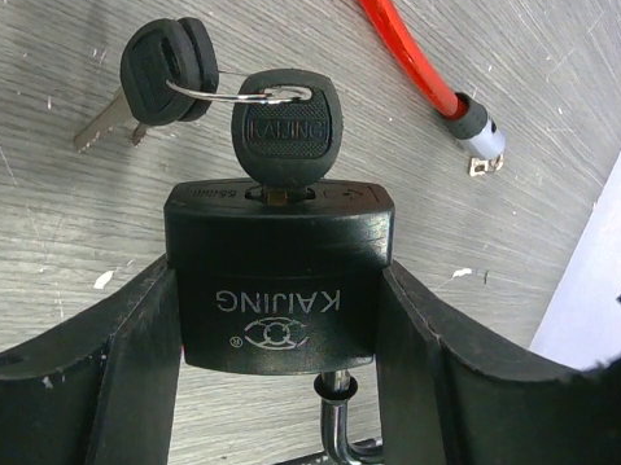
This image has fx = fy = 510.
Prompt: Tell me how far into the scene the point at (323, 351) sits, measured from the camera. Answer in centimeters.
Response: Approx. 13.1cm.

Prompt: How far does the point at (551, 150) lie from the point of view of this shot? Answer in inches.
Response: Approx. 18.3in.

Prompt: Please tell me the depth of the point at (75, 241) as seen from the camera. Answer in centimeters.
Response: Approx. 18.0cm.

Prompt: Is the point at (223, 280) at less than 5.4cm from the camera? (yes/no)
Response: No.

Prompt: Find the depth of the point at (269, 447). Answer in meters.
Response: Approx. 0.319m.

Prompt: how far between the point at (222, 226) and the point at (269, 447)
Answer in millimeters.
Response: Approx. 243mm.

